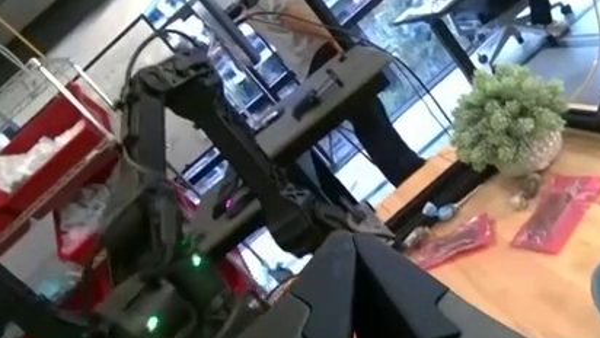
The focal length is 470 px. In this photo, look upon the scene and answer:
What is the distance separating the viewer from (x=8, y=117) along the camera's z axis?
250.2 centimetres

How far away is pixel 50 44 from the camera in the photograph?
9.585 feet

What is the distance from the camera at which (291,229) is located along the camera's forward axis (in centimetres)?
65.3

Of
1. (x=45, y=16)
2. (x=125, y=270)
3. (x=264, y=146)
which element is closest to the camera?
(x=125, y=270)

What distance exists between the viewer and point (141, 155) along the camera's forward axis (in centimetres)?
49.1

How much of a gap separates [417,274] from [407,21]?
2715 mm

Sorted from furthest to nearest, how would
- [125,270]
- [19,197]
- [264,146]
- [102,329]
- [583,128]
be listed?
[19,197], [264,146], [583,128], [125,270], [102,329]

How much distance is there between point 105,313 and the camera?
39.1cm

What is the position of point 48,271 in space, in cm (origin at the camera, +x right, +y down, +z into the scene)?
(-120.3, 49.3, 229.1)

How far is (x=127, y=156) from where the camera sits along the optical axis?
1.640ft

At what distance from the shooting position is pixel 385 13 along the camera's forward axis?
3.379m

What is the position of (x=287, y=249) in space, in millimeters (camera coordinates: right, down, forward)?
(-17, 113, 665)

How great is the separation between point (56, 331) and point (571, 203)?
0.664 m

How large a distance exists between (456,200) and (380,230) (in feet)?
0.400

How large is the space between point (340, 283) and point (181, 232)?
0.400 m

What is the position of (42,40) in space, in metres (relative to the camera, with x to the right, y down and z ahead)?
(-1.563, -0.784, 2.911)

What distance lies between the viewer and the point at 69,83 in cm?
227.7

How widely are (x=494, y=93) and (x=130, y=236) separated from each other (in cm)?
44.8

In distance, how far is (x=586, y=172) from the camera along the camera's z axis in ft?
1.799

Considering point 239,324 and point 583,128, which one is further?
point 583,128

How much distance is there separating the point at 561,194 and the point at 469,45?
2.420m

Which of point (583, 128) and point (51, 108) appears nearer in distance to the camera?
point (583, 128)

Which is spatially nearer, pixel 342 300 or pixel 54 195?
pixel 342 300
